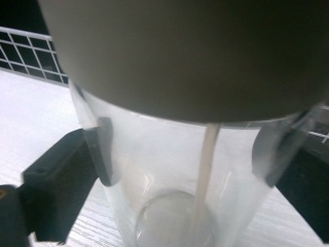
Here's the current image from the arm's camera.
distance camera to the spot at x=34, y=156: 165 mm
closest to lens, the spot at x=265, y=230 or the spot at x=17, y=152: The spot at x=265, y=230
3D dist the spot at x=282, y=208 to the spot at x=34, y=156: 174 mm
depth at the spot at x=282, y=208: 137 mm
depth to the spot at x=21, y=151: 169 mm
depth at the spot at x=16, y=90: 227 mm
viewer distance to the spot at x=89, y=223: 130 mm
